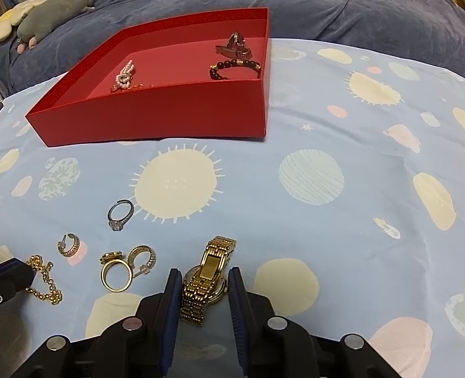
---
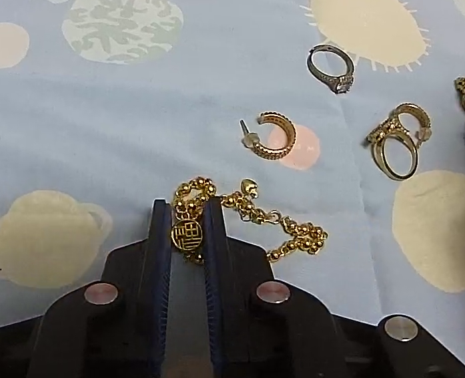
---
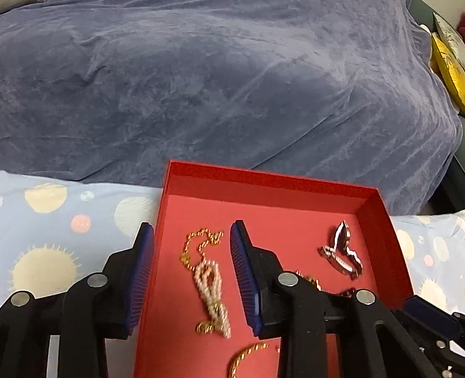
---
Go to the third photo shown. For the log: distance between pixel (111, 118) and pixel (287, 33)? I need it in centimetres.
61.6 cm.
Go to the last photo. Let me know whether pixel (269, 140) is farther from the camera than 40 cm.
Yes.
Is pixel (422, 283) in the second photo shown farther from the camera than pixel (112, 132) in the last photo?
No.
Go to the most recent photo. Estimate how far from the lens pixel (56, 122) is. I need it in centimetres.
58.2 cm.
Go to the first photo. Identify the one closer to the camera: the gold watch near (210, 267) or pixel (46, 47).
The gold watch near (210, 267).
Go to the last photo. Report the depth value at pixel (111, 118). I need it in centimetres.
60.1 cm.
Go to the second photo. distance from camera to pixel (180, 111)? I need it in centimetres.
14.7 cm.
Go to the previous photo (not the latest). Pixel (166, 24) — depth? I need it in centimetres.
16.1 cm.
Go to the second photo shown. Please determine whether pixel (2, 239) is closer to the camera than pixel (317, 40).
Yes.
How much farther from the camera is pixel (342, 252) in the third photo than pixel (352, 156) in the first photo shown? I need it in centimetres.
8.7 cm.
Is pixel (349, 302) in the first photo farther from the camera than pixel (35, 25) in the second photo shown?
No.
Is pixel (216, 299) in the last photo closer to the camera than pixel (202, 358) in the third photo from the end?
No.
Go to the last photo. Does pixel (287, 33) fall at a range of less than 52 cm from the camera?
No.
